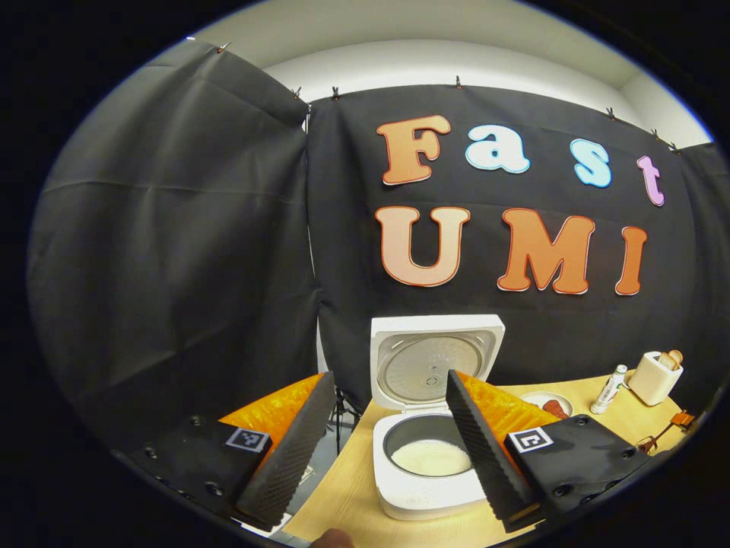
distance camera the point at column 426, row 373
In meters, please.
Estimated at 0.402 m.

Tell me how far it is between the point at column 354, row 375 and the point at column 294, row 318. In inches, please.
Roughly 17.2 in.

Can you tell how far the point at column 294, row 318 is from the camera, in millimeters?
Roughly 862 mm from the viewpoint.

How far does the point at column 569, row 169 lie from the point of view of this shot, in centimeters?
Approximately 53.2 cm.

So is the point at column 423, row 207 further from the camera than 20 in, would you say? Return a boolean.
true

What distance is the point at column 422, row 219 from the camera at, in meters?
0.772 m or so.

